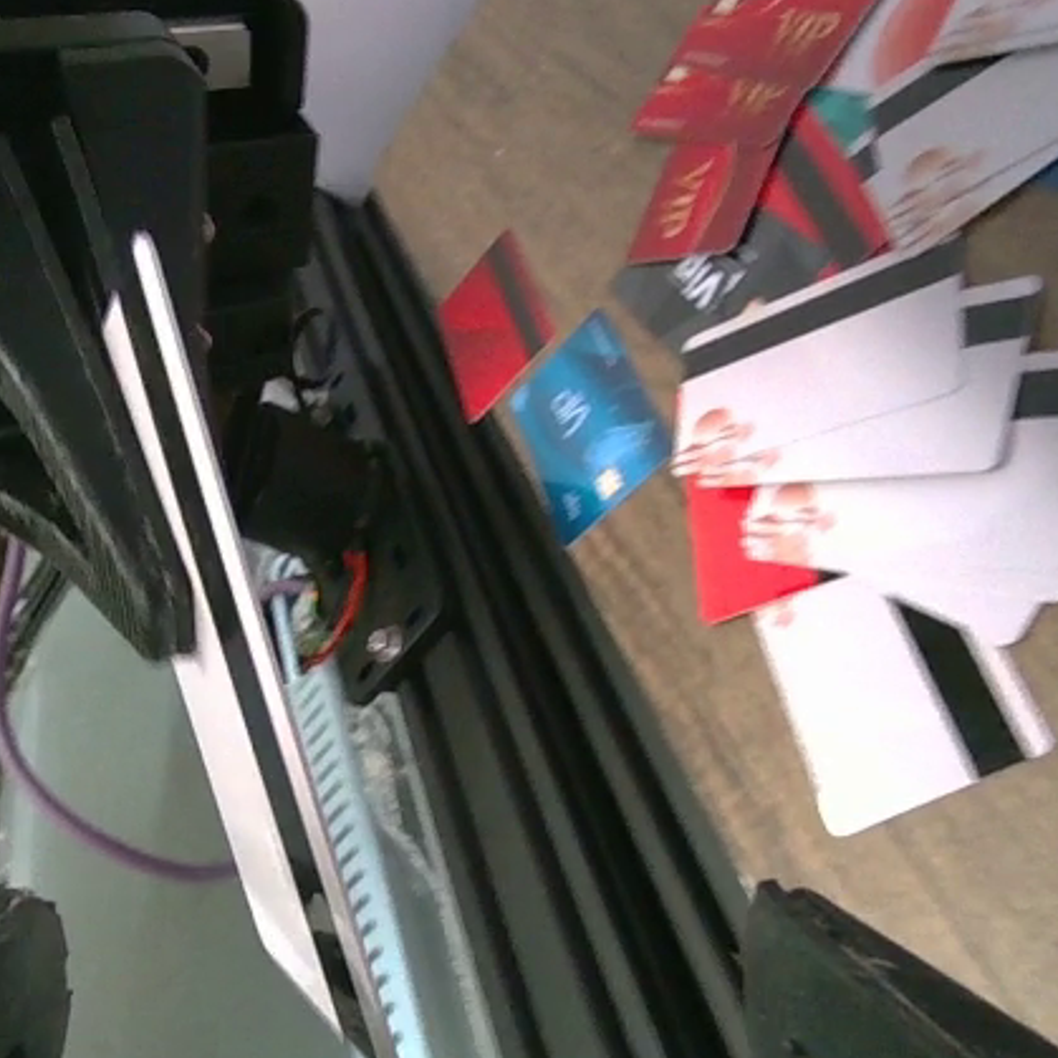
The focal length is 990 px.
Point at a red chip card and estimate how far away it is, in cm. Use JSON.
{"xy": [700, 104], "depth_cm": 36.4}
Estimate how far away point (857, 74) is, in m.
0.309
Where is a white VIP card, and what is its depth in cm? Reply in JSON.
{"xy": [907, 710], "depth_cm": 23.8}
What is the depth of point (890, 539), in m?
0.253
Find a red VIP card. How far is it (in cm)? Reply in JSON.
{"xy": [491, 319], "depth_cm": 44.2}
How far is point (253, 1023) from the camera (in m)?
0.424
